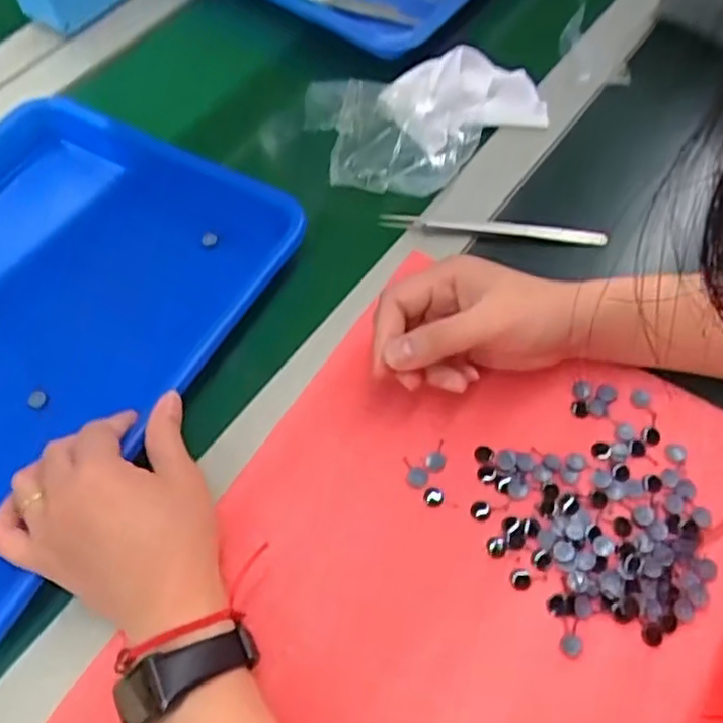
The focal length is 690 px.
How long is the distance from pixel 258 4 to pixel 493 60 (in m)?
0.25

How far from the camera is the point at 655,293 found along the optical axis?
1.278 feet

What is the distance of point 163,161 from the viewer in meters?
0.50

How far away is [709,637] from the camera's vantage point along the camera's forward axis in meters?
0.35

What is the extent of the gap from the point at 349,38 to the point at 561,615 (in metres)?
0.51

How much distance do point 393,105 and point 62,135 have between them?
25.4 cm

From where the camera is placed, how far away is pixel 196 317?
53.4 centimetres

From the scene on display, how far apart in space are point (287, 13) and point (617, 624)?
0.58 m

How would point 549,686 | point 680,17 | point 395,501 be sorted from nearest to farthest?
point 549,686, point 395,501, point 680,17

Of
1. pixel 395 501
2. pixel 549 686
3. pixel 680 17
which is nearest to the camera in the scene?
pixel 549 686

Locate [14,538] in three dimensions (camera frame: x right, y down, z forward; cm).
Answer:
(-17.3, 8.8, 34.3)

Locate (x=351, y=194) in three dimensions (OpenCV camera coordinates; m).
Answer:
(-0.007, -0.125, 0.517)

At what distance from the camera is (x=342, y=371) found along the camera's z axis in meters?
0.41

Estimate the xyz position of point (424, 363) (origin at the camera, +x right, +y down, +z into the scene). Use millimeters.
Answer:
(34, 1, 366)

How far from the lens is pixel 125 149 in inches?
19.95

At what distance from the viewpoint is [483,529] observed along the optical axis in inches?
14.77

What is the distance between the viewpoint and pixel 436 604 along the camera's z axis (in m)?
0.36

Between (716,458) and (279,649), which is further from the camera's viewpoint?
(716,458)

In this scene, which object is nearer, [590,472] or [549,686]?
[549,686]

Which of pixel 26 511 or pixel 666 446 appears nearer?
pixel 26 511

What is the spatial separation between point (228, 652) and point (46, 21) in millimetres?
550

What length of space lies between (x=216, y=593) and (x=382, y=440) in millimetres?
129

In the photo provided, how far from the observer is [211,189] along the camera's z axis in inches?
19.10
